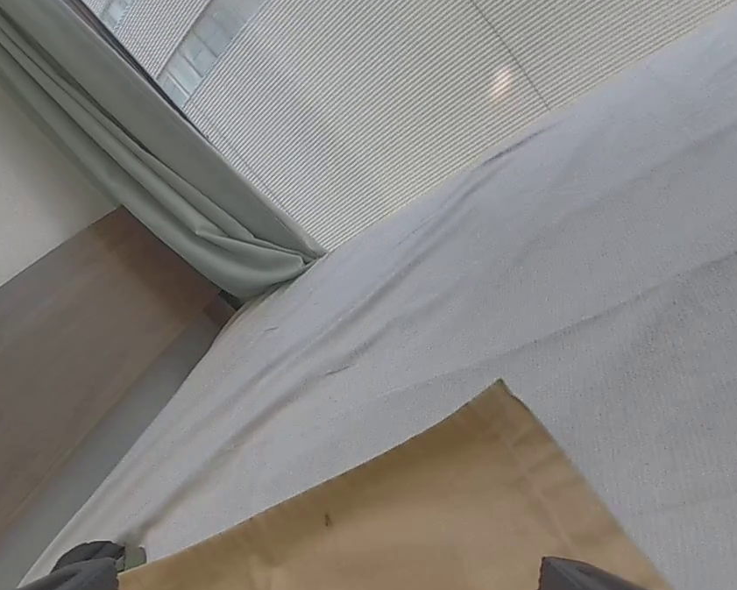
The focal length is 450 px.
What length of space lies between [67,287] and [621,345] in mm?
1160

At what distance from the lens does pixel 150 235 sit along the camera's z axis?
48.39 inches

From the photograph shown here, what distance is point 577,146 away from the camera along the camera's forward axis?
0.56 meters

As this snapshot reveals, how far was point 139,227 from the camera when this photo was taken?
1.21 meters

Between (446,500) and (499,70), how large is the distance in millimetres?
942

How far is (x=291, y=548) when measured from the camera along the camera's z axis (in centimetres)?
26.1

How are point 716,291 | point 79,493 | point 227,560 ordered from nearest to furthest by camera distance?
1. point 716,291
2. point 227,560
3. point 79,493

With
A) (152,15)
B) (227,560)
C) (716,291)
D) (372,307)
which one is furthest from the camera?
(152,15)

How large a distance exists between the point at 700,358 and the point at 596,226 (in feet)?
0.64

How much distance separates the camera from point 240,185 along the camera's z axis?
1119mm

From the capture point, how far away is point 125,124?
3.414ft

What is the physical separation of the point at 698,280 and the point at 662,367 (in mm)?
68

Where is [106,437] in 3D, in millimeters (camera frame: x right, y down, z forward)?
(-598, 319, 905)

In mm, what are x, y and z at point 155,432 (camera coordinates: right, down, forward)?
(-416, 266, 804)

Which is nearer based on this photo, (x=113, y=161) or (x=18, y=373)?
(x=18, y=373)

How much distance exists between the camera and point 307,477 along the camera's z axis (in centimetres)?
34.7

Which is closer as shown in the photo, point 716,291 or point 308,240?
point 716,291

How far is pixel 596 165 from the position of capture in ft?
1.55

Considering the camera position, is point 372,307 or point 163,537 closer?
point 163,537

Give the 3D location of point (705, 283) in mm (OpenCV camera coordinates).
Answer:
(195, -10, 232)

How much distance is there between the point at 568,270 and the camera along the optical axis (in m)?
0.35

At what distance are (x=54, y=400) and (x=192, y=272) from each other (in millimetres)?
552

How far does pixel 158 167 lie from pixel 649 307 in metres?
1.15
